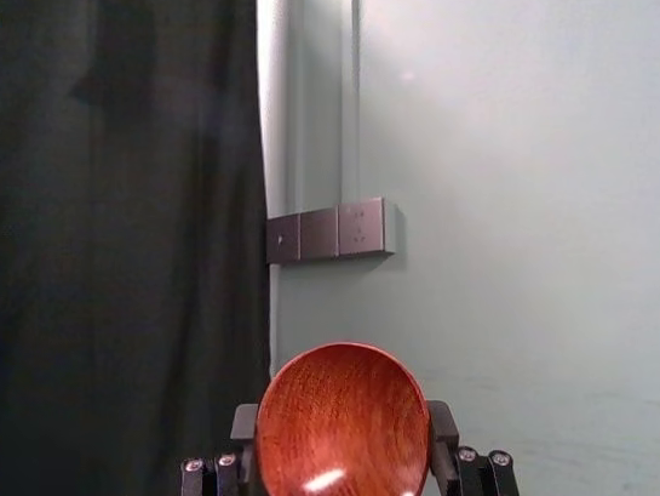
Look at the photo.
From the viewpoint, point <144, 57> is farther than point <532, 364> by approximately 6.9 inches.
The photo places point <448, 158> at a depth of 28.2 inches.
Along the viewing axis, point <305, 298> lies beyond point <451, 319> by 6.7 inches.
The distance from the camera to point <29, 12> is 27.8 inches.
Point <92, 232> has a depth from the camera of 29.1 inches.
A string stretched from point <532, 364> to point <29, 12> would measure 35.1 inches.
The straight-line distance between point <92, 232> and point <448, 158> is 22.2 inches.
